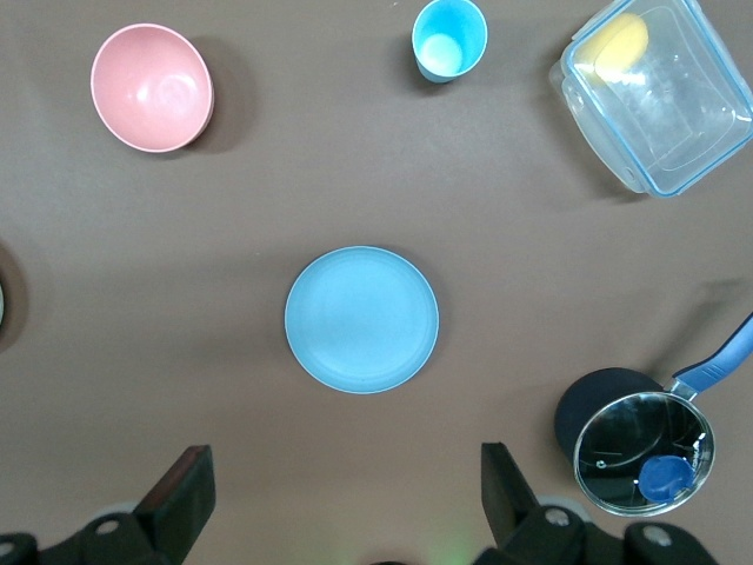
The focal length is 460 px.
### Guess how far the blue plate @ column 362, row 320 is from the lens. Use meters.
0.609 m

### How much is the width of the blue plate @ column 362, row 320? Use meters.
0.203 m

